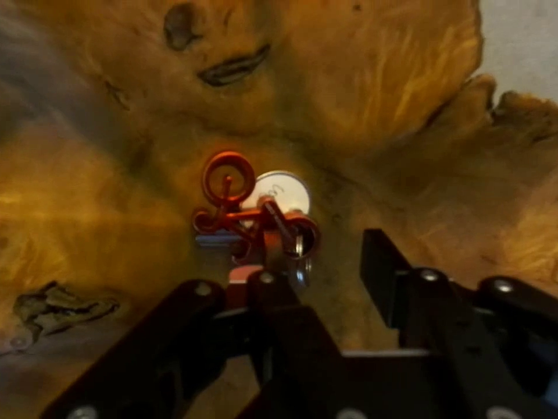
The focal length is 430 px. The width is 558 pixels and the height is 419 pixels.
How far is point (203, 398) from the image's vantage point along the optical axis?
0.193 metres

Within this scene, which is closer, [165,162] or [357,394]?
[357,394]

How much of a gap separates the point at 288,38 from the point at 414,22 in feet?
0.141

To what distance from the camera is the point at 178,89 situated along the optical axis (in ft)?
0.467

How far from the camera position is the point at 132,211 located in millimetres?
157

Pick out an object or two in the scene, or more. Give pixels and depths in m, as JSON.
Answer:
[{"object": "small red bicycle-shaped trinket", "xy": [243, 215], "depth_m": 0.171}, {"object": "glossy wooden plate", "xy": [63, 209], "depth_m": 0.144}]

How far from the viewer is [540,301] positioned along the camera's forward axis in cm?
11.9

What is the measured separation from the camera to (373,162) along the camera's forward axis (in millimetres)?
179

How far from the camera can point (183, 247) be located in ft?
0.563

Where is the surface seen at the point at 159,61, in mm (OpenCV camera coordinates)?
(-38, -47, 133)

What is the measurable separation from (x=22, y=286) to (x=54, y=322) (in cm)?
1.6

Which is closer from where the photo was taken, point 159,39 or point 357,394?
point 357,394

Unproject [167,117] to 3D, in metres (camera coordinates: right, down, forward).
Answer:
(-0.040, -0.033, 0.149)

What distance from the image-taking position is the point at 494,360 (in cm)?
8.9

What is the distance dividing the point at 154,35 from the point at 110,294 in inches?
3.40

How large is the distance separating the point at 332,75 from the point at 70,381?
5.76 inches

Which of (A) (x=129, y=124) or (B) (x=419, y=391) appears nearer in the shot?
(B) (x=419, y=391)

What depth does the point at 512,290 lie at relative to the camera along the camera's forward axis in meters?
0.122
